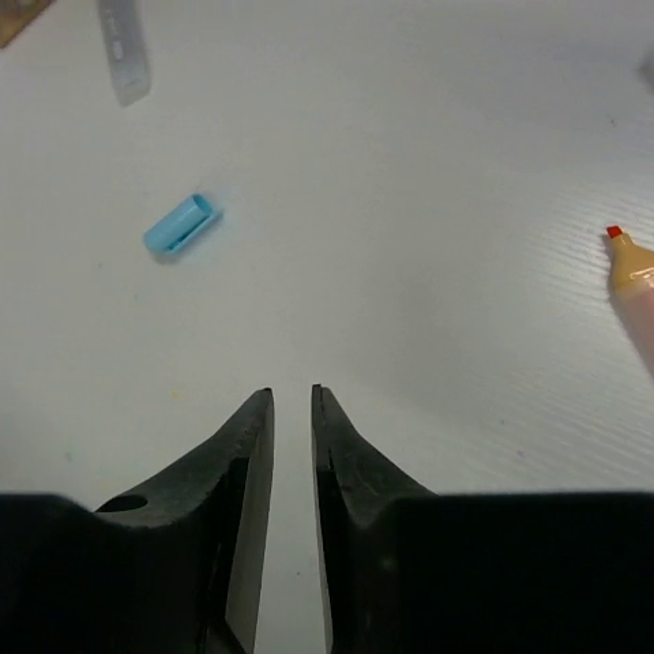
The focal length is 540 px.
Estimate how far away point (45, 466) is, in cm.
33.7
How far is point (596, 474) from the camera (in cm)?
22.5
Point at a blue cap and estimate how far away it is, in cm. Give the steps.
Pixel: (194, 214)
Edge pixels: (152, 250), (209, 202)
Apparent span = sqrt((209 - 152)^2 + (250 - 202)^2) = 75 px
Real span ≈ 4.2 cm
Distance = focal length * real span / apparent span = 540 * 4.2 / 75 = 30.2 cm
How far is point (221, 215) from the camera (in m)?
0.306
